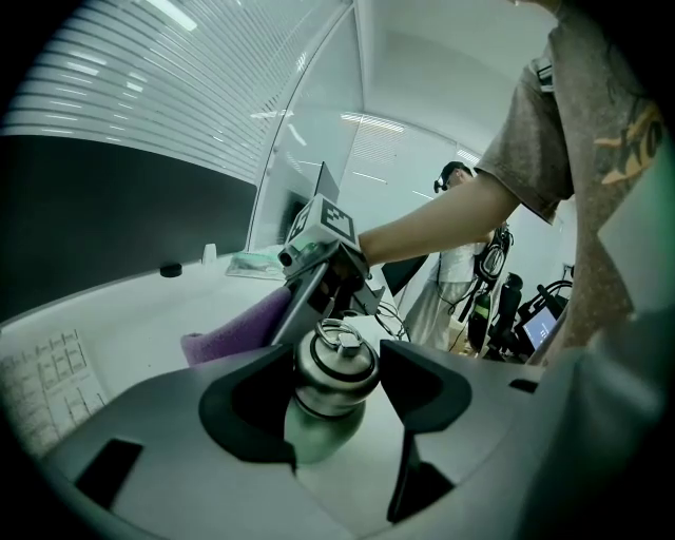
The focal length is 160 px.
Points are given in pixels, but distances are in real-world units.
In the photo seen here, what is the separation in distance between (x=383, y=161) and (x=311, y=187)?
3.702 feet

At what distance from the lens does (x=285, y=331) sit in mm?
119

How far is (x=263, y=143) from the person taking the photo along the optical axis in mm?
471

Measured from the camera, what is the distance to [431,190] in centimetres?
158.9

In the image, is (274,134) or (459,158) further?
(459,158)

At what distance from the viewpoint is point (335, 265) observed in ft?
0.56

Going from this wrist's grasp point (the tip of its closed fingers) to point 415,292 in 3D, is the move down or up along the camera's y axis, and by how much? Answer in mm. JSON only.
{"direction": "down", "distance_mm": 258}

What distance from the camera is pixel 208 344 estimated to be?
84 mm

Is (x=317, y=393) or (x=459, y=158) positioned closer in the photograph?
(x=317, y=393)

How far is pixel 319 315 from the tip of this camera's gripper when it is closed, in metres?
0.04

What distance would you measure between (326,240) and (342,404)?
0.15 meters

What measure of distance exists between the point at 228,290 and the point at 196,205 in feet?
0.75

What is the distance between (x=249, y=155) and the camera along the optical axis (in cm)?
44.2

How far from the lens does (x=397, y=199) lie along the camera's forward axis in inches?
65.88

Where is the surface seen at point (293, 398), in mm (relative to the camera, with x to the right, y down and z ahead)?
(-27, 81, 81)

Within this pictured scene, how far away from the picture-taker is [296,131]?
60.0cm

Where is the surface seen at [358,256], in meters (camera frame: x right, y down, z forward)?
(0.025, -0.013, 0.185)

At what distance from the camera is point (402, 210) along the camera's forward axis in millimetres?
1690

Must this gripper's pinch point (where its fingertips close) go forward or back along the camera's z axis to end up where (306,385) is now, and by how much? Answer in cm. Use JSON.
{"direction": "back", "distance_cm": 2.8}

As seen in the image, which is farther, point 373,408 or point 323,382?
point 373,408

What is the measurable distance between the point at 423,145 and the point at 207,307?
236.1 centimetres

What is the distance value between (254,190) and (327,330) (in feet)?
1.85

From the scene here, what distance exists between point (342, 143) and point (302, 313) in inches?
66.42

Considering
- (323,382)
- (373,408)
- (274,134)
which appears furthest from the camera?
(274,134)

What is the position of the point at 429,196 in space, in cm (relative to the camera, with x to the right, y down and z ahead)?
(108.4, -83.0, 160.8)

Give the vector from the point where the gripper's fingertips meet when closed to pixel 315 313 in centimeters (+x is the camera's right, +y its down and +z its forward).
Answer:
(-2.6, -1.2, 2.8)

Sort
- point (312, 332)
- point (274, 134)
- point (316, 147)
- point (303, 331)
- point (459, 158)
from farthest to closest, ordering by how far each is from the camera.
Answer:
point (459, 158), point (316, 147), point (274, 134), point (303, 331), point (312, 332)
